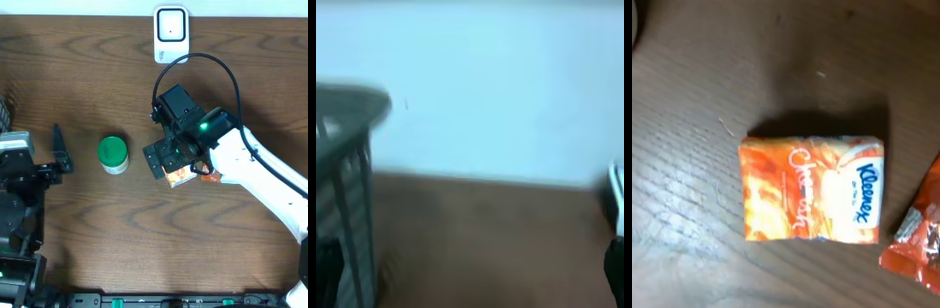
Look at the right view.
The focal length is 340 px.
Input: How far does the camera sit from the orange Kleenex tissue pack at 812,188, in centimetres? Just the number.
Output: 16.9
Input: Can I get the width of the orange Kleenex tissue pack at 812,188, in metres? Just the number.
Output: 0.068
